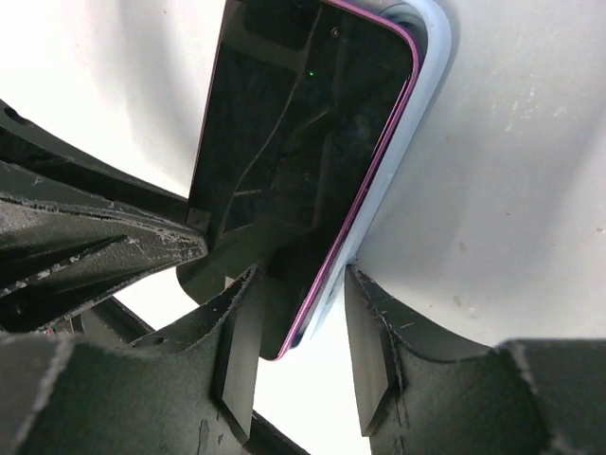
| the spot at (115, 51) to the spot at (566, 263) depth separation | 3.8 in. |
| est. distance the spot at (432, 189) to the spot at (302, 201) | 1.7 in. |
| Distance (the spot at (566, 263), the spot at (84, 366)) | 4.6 in. |
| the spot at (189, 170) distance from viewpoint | 7.6 in. |
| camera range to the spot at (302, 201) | 5.2 in. |
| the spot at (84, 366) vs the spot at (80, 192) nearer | The spot at (84, 366). |
